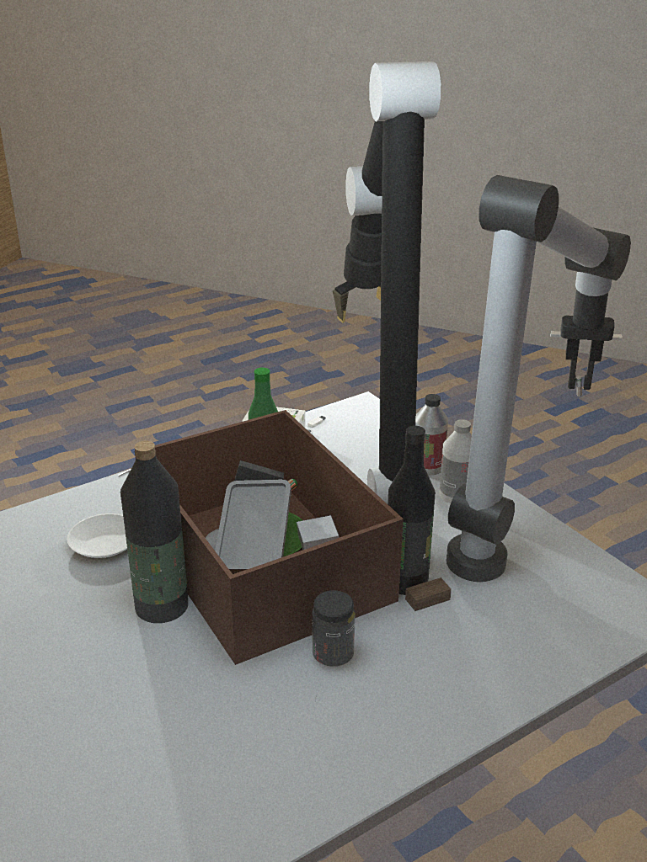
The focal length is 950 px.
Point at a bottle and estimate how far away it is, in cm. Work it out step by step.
Pixel: (433, 433)
Opposite edges: (431, 394), (431, 475)
Apparent span = 475 - 394 = 81 px
True span ≈ 16.9 cm
Depth = focal length * true span / apparent span = 950 * 16.9 / 81 = 198.2 cm
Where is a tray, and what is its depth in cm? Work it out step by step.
Pixel: (253, 523)
Opposite edges: (221, 521), (286, 530)
Apparent span = sqrt((286 - 221)^2 + (530 - 521)^2) = 66 px
True span ≈ 11.4 cm
Depth = focal length * true span / apparent span = 950 * 11.4 / 66 = 164.1 cm
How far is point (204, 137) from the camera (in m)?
4.549
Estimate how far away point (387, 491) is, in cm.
165.6
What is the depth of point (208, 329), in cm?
452.9
